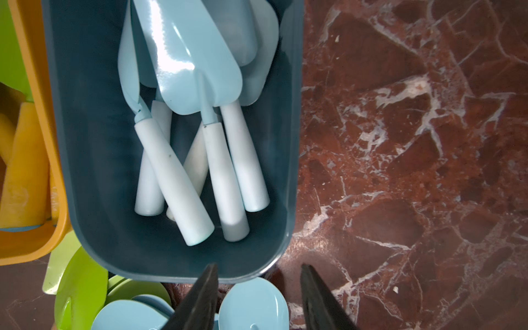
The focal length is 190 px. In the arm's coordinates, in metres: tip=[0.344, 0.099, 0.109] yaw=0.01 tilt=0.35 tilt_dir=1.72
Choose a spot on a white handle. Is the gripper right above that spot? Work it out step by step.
White handle: pixel (255, 197)
Going straight down, the gripper lands at: (264, 209)
Gap right in the picture ≈ -0.008 m
Gap up in the picture ≈ 0.014 m
Picture right, in the arm's axes = (cos(yaw), sin(yaw)) = (cos(0.01), sin(0.01)) = (1.000, 0.010)
Picture up, in the arm's axes = (-sin(yaw), cos(yaw)) = (-0.010, 1.000)
Move = gap right × picture right + gap up × picture up = -0.008 × (1.000, 0.010) + 0.014 × (-0.010, 1.000) = (-0.008, 0.014) m
Goal = tip + move = (0.344, 0.099) + (-0.008, 0.014) = (0.336, 0.113) m
Distance to move = √((-0.008)² + 0.014²) = 0.016 m
Lined up (within 0.02 m)? 0.016 < 0.02, so yes
